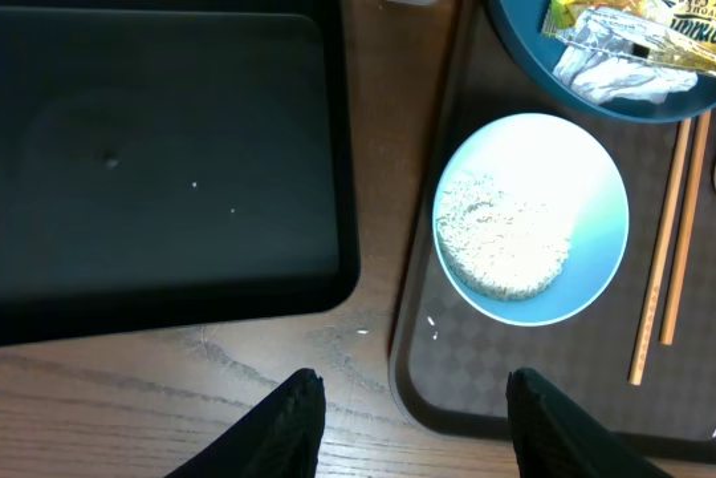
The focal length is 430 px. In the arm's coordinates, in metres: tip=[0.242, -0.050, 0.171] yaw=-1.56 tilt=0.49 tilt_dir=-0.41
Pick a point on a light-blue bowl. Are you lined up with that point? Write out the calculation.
Light-blue bowl: at (536, 145)
Spot straight below the gripper: (353, 298)
Offset right in the picture ~ 0.108 m
Offset up in the picture ~ 0.090 m
Picture right, in the arm's axes = (cos(yaw), sin(yaw)) = (cos(-1.56), sin(-1.56)) = (0.011, -1.000)
Picture up, in the arm's axes = (-sin(yaw), cos(yaw)) = (1.000, 0.011)
Move = offset right * picture right + offset up * picture up = 0.108 * (0.011, -1.000) + 0.090 * (1.000, 0.011) = (0.091, -0.107) m
New position = tip + move = (0.242, -0.050) + (0.091, -0.107) = (0.333, -0.157) m
Length of the move = sqrt(0.091**2 + (-0.107)**2) = 0.140 m
Lined up (within 0.02 m)? 0.140 >= 0.02, so no
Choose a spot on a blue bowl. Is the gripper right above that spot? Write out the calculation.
Blue bowl: at (668, 112)
Spot straight below the gripper: (353, 298)
Offset right in the picture ~ 0.192 m
Offset up in the picture ~ 0.113 m
Picture right, in the arm's axes = (cos(yaw), sin(yaw)) = (cos(-1.56), sin(-1.56)) = (0.011, -1.000)
Picture up, in the arm's axes = (-sin(yaw), cos(yaw)) = (1.000, 0.011)
Move = offset right * picture right + offset up * picture up = 0.192 * (0.011, -1.000) + 0.113 * (1.000, 0.011) = (0.115, -0.191) m
New position = tip + move = (0.242, -0.050) + (0.115, -0.191) = (0.357, -0.241) m
Length of the move = sqrt(0.115**2 + (-0.191)**2) = 0.223 m
Lined up (within 0.02 m)? 0.223 >= 0.02, so no
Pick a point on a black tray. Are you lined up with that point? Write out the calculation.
Black tray: at (171, 201)
Spot straight below the gripper: (353, 298)
Offset right in the picture ~ -0.102 m
Offset up in the picture ~ 0.053 m
Picture right, in the arm's axes = (cos(yaw), sin(yaw)) = (cos(-1.56), sin(-1.56)) = (0.011, -1.000)
Picture up, in the arm's axes = (-sin(yaw), cos(yaw)) = (1.000, 0.011)
Move = offset right * picture right + offset up * picture up = -0.102 * (0.011, -1.000) + 0.053 * (1.000, 0.011) = (0.052, 0.103) m
New position = tip + move = (0.242, -0.050) + (0.052, 0.103) = (0.294, 0.053) m
Length of the move = sqrt(0.052**2 + 0.103**2) = 0.115 m
Lined up (within 0.02 m)? 0.115 >= 0.02, so no
